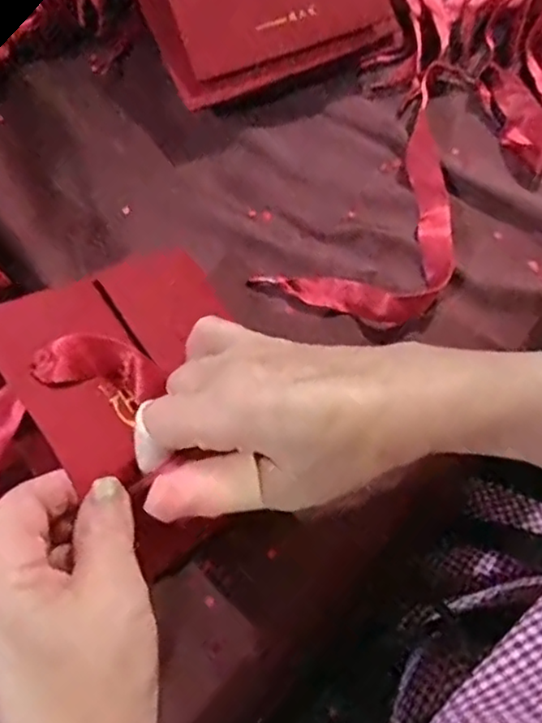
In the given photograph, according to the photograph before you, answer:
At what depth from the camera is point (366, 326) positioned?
0.39 m

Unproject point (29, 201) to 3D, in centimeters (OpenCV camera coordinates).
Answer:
(-16.2, -10.8, 43.1)

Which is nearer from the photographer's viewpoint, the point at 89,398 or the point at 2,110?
the point at 89,398

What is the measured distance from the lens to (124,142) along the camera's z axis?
0.45 m

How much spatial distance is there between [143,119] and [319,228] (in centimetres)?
15.6

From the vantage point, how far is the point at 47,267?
40.3cm

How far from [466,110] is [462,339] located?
0.17m

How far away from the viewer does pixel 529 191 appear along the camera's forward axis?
0.41 metres

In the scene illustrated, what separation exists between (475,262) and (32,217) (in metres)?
0.29

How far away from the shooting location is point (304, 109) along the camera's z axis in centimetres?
44.7

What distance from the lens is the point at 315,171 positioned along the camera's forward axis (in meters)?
0.43

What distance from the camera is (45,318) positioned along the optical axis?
300mm

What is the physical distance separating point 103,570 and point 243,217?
24.8 centimetres

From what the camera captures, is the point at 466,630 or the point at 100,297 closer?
the point at 100,297

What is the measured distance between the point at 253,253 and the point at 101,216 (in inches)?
4.13

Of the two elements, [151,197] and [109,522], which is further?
[151,197]

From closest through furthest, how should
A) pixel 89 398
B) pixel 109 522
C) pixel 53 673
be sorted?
1. pixel 53 673
2. pixel 109 522
3. pixel 89 398

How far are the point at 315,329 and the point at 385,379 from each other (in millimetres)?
128

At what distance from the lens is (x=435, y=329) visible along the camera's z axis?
1.286 feet

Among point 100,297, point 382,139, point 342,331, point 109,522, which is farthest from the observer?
point 382,139

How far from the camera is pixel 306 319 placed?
393 mm

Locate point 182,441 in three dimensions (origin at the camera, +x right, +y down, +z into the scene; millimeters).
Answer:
(-36, 32, 267)

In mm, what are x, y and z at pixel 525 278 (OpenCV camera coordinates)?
(154, -50, 389)
